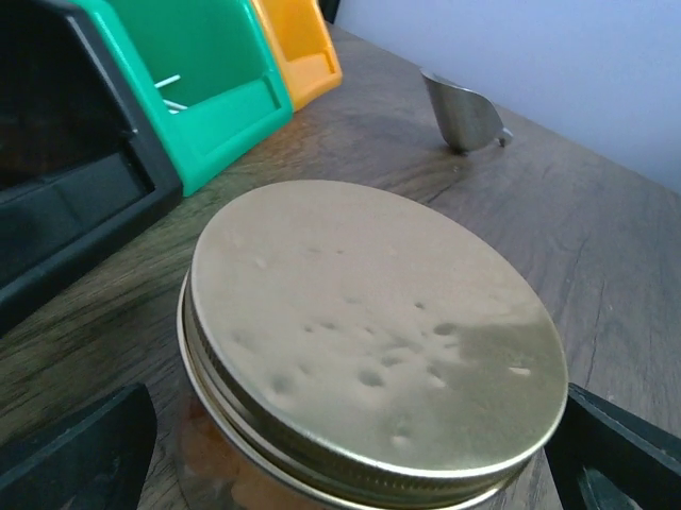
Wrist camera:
Would the gripper have to move left or right to meet the silver metal scoop?

Right.

Give the up/down error between the gripper's forward axis and the silver metal scoop, measured in the wrist camera view. No need to be exact.

Up 31 mm.

Tell me the gap between the fingertips and the jar at pixel [375, 361]. No need to be exact.

Roughly 28 mm.

